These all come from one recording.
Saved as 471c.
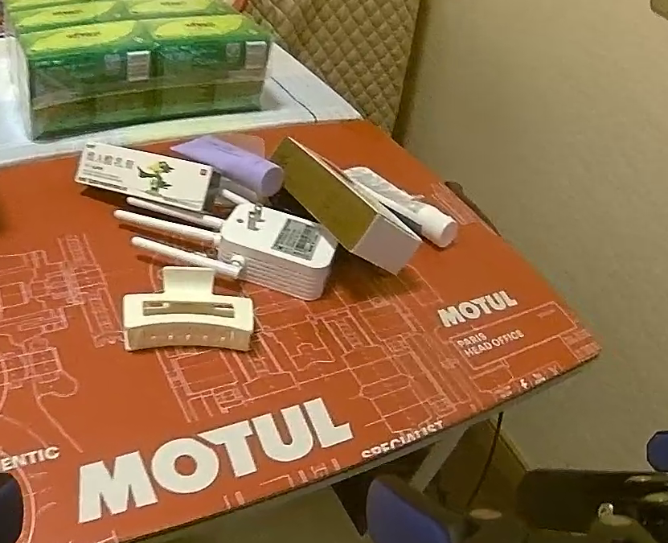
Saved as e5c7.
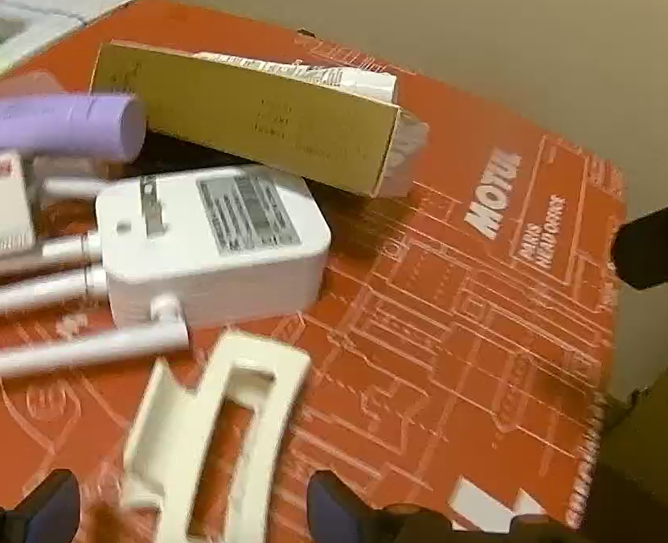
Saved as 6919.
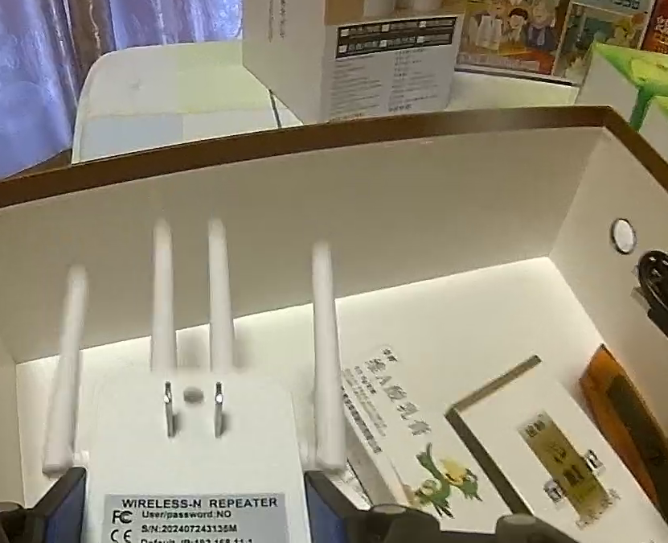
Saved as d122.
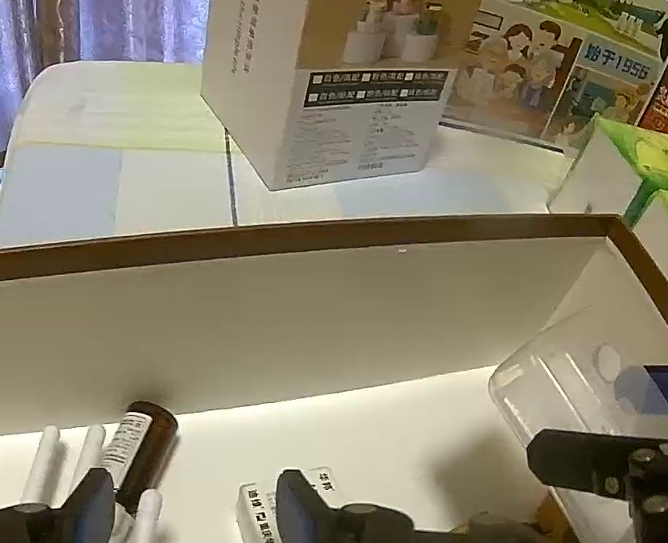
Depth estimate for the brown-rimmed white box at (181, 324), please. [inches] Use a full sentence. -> The camera depth at the brown-rimmed white box at (181, 324) is 8.5 inches.
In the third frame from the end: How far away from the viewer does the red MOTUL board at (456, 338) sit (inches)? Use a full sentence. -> The distance between the camera and the red MOTUL board at (456, 338) comes out to 10.0 inches.
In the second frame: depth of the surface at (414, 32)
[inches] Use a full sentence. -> From where the picture was taken, the surface at (414, 32) is about 34.7 inches away.
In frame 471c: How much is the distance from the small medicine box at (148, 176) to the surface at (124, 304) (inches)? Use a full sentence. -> The surface at (124, 304) lies at a distance from the small medicine box at (148, 176) of about 5.8 inches.
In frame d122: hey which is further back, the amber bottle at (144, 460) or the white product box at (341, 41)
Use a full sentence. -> As for the amber bottle at (144, 460) and the white product box at (341, 41), the farther away is the white product box.
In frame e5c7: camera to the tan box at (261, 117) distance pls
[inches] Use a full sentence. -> From where the picture was taken, the tan box at (261, 117) is about 9.2 inches away.
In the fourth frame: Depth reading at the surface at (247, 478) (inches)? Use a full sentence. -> The distance between the lens and the surface at (247, 478) is 10.1 inches.
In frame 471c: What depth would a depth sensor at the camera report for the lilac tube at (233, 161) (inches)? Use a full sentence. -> The distance between the lens and the lilac tube at (233, 161) is 19.6 inches.
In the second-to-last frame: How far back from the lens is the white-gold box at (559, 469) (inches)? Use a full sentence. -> The camera depth at the white-gold box at (559, 469) is 9.6 inches.
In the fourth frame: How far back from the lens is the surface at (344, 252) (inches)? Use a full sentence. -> The surface at (344, 252) has a depth from the camera of 8.5 inches.
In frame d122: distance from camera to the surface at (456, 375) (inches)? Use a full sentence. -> The surface at (456, 375) appears at a camera distance of 12.8 inches.
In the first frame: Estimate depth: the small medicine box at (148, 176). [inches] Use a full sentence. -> The camera depth at the small medicine box at (148, 176) is 19.1 inches.
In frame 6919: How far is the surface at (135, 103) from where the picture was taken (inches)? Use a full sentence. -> In camera coordinates, the surface at (135, 103) has a depth of 18.4 inches.
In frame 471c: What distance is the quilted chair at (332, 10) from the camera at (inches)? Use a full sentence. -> The camera depth at the quilted chair at (332, 10) is 41.7 inches.
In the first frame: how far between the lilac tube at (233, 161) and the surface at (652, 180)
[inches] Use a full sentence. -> The lilac tube at (233, 161) and the surface at (652, 180) sit about 29.7 inches from each other.
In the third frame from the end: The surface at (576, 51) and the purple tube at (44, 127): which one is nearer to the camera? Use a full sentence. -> Of the surface at (576, 51) and the purple tube at (44, 127), the one in front from the camera's view is the purple tube at (44, 127).
